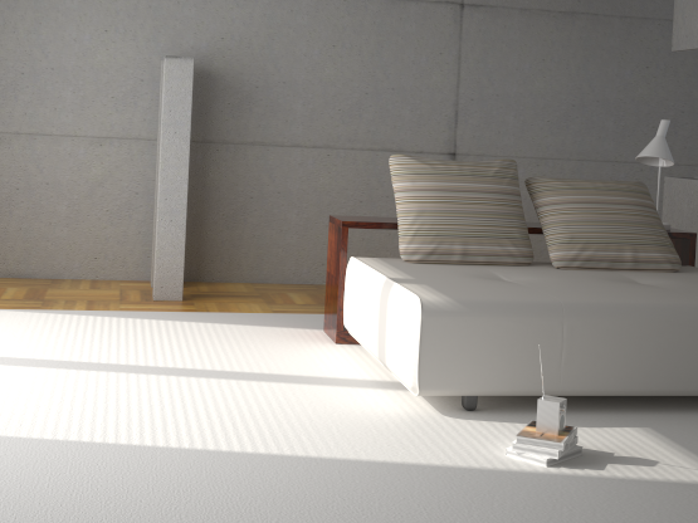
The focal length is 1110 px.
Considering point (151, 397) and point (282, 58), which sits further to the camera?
point (282, 58)

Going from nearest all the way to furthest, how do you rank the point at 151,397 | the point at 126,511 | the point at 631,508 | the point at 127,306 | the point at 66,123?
the point at 126,511
the point at 631,508
the point at 151,397
the point at 127,306
the point at 66,123

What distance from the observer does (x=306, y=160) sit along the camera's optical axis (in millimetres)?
8769

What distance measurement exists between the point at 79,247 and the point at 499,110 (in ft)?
11.5

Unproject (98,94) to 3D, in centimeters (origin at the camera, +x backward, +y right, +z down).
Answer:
(-839, -190, -127)

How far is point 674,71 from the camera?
30.5 feet

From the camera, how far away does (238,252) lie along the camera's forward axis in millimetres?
8762

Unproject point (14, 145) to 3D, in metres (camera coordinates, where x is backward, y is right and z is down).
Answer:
(-8.32, -2.51, -0.87)

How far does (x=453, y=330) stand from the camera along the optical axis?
4.97 m

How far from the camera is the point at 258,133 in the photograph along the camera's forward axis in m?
8.67

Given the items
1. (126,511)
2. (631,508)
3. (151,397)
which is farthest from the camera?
(151,397)

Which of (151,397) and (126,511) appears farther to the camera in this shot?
(151,397)

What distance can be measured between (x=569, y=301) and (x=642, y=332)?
0.37 m

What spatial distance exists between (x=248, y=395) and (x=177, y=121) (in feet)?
9.67

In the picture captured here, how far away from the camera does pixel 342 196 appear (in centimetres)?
887

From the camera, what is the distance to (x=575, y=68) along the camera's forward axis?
9124 millimetres

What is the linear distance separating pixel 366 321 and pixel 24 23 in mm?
4029

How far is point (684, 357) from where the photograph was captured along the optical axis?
5215 millimetres

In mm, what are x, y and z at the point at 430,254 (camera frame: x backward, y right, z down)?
(-6217, 456, -41)

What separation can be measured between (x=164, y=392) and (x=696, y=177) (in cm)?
473

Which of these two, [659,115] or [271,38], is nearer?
[271,38]

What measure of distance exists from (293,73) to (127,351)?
336 centimetres

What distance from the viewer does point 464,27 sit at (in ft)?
29.2
